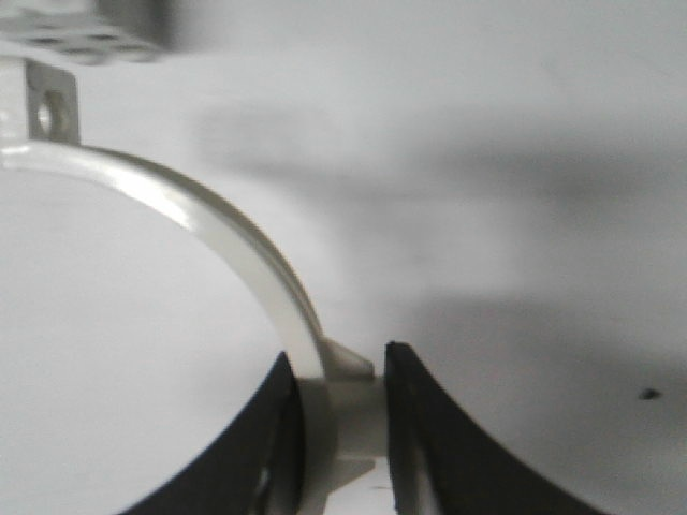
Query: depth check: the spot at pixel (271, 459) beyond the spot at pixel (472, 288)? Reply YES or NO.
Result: NO
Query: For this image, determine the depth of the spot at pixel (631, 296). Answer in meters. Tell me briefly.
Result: Roughly 0.173 m from the viewpoint.
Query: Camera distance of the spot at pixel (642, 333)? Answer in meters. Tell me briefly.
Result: Roughly 0.174 m from the viewpoint.
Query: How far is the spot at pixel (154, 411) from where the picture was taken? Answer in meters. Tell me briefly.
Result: I'd say 0.189 m.
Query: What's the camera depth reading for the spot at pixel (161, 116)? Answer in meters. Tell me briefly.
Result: 0.180 m or so.
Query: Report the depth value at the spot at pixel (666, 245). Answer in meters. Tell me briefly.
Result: 0.171 m or so.
